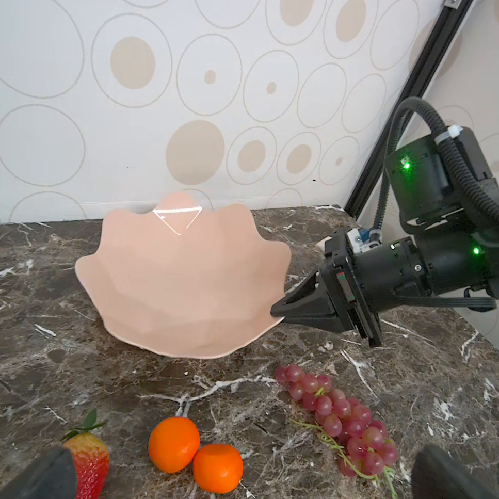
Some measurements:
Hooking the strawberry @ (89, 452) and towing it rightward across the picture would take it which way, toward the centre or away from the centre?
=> Toward the centre.
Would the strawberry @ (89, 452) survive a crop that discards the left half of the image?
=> No.
